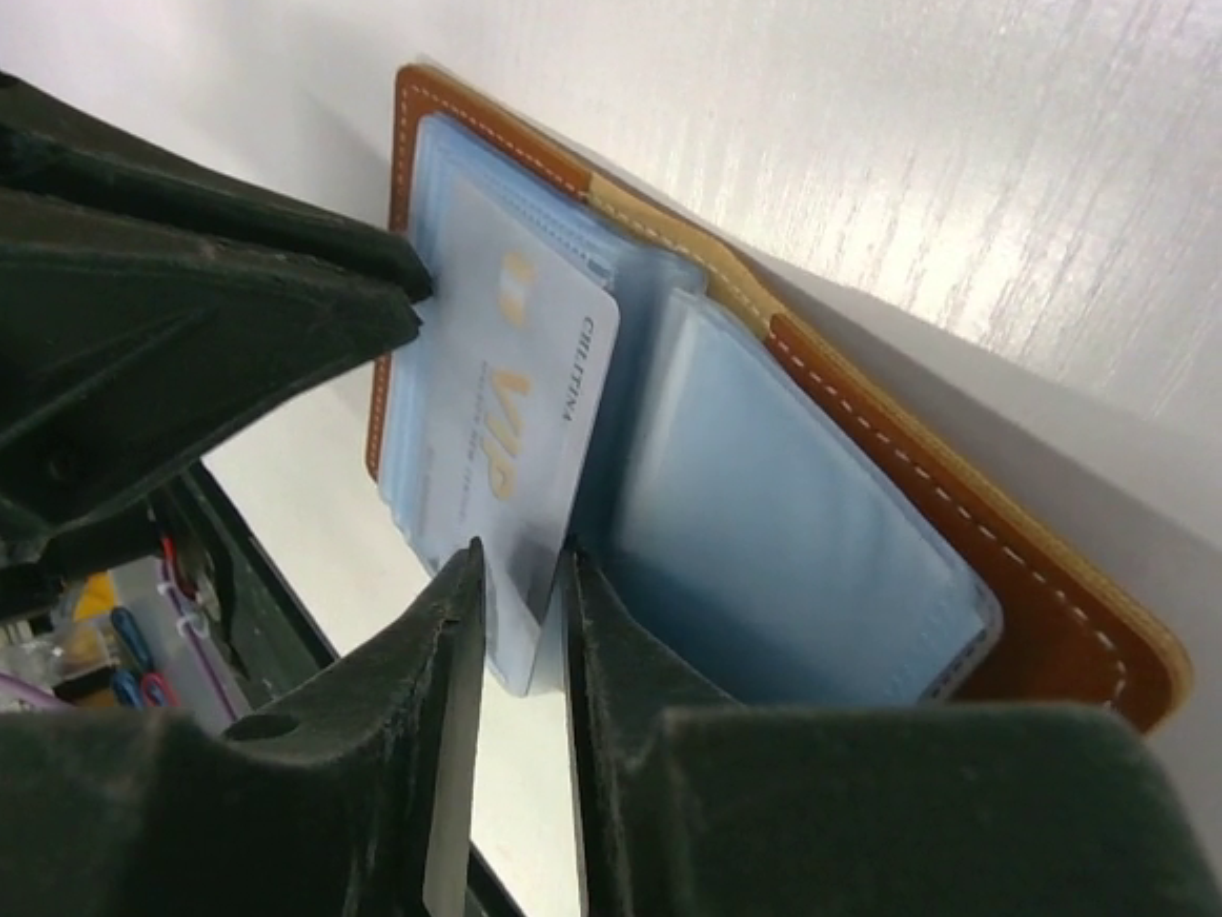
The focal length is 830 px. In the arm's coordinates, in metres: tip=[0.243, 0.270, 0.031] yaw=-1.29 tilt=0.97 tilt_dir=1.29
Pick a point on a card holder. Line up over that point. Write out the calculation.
Card holder: pixel (1077, 642)
Spot straight below the gripper: (529, 565)
Offset right in the picture ≈ 0.083 m
Offset up in the picture ≈ 0.024 m, after correcting for the viewing angle (in raw pixels, the point is below the landing spot)
Picture right, in the arm's axes = (cos(yaw), sin(yaw)) = (cos(-1.29), sin(-1.29)) = (0.277, -0.961)
Picture up, in the arm's axes = (-sin(yaw), cos(yaw)) = (0.961, 0.277)
Move = offset right × picture right + offset up × picture up = 0.083 × (0.277, -0.961) + 0.024 × (0.961, 0.277) = (0.046, -0.073) m
New position = tip + move = (0.243, 0.270) + (0.046, -0.073) = (0.289, 0.197) m
Length of the move = √(0.046² + (-0.073)²) = 0.086 m
Lined up before the move (within 0.02 m)? 0.086 ≥ 0.02, so no
